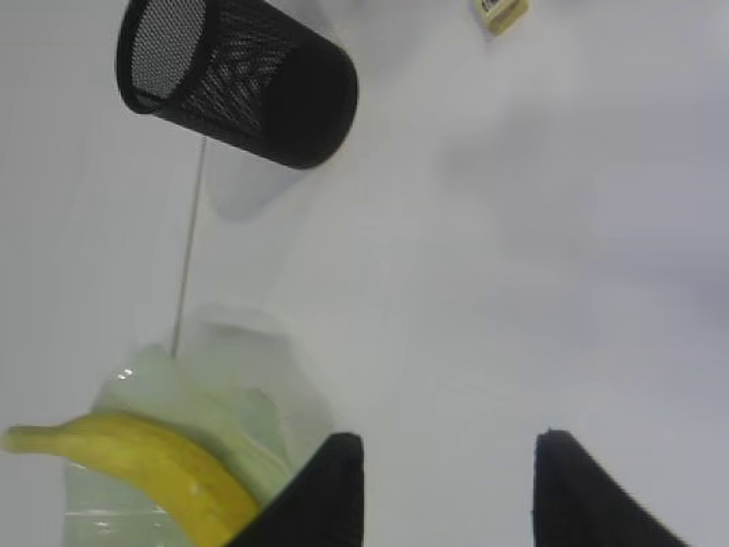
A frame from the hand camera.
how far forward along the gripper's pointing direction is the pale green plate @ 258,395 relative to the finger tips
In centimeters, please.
26.6
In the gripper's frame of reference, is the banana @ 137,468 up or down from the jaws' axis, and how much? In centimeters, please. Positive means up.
-16.6
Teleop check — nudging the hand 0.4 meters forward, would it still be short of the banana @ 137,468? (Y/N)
N
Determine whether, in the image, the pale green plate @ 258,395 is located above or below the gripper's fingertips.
above
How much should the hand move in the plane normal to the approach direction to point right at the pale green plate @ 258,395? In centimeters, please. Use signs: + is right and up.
[-11.4, -13.0]
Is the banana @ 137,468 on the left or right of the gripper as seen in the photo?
left
